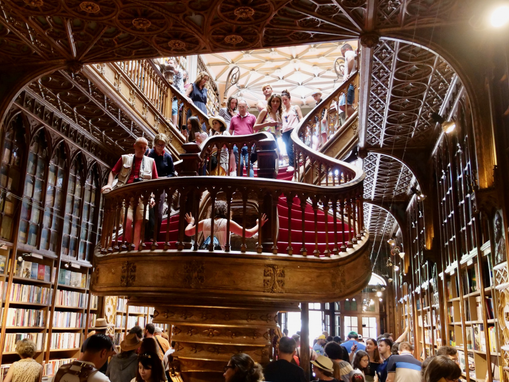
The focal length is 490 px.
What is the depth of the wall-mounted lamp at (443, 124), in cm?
500.8
